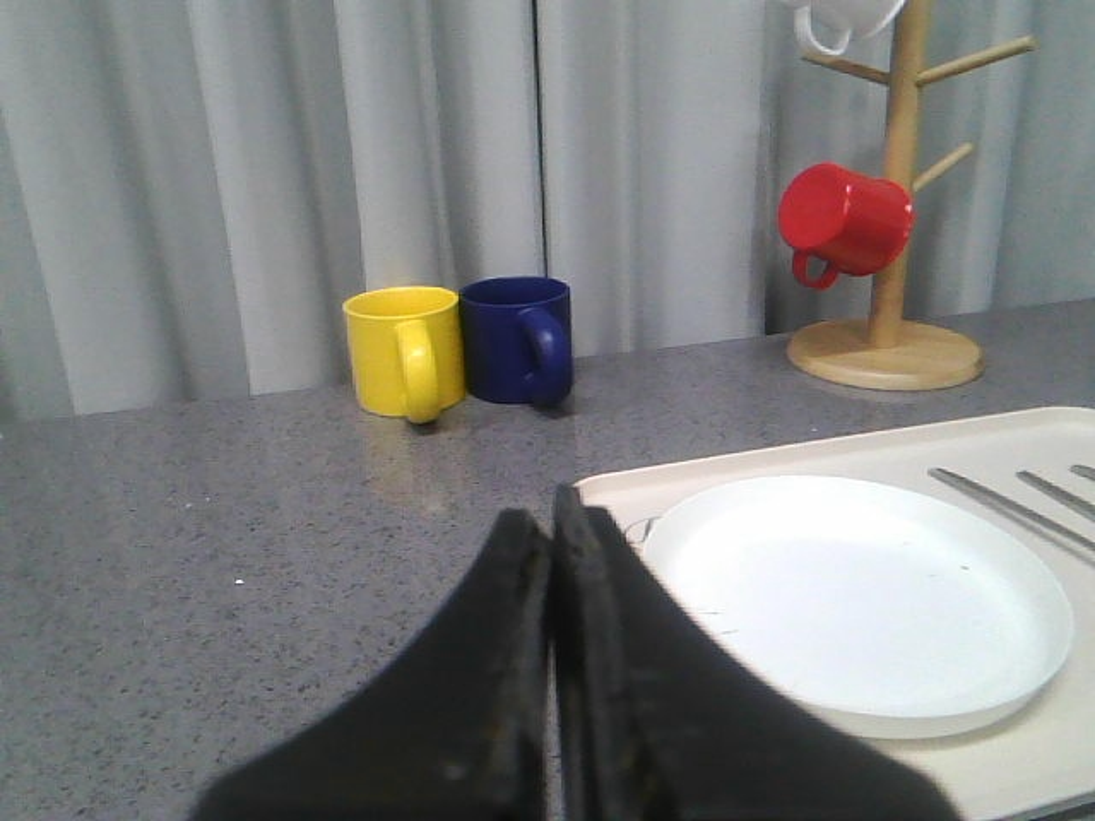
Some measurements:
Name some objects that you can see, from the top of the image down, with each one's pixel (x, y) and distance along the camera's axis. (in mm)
- red mug: [856, 223]; 594 mm
- dark blue mug: [515, 330]; 623 mm
- yellow mug: [404, 342]; 596 mm
- wooden mug tree: [883, 351]; 686 mm
- gray chopstick: [981, 493]; 489 mm
- white plate: [880, 609]; 395 mm
- beige tray: [1039, 760]; 311 mm

